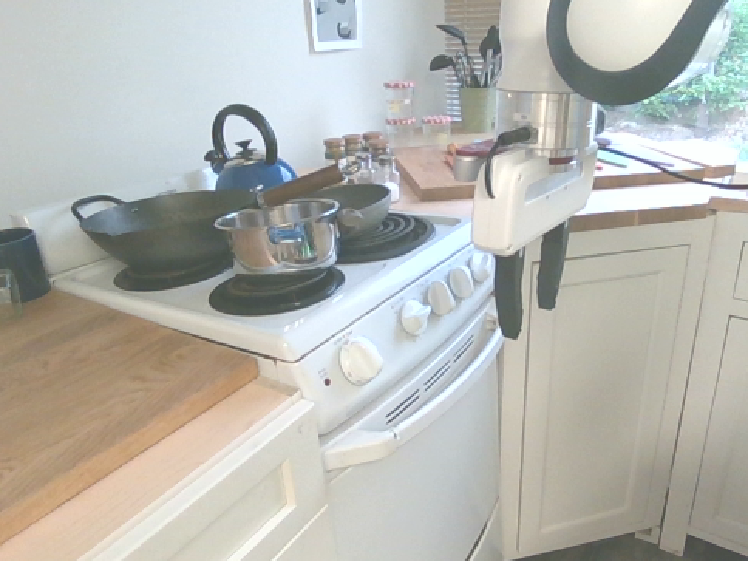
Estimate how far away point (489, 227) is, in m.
0.50
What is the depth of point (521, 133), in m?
0.51
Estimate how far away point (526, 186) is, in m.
0.51
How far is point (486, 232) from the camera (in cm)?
50.5
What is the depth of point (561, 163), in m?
0.54
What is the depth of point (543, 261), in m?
0.64
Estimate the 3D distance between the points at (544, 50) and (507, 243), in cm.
15.8
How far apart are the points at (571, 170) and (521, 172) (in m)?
0.12
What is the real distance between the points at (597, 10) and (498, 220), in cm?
17.2
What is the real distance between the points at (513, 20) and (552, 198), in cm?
15.7
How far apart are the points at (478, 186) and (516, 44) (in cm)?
12.1
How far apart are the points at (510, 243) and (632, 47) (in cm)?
18.1
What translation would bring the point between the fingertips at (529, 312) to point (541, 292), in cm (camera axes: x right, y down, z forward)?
1.9, -2.0, 3.0
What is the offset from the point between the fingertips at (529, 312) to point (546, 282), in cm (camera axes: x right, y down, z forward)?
2.3, -3.1, 2.3
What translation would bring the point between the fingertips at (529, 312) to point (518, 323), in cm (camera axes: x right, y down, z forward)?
-1.9, 0.8, -4.6
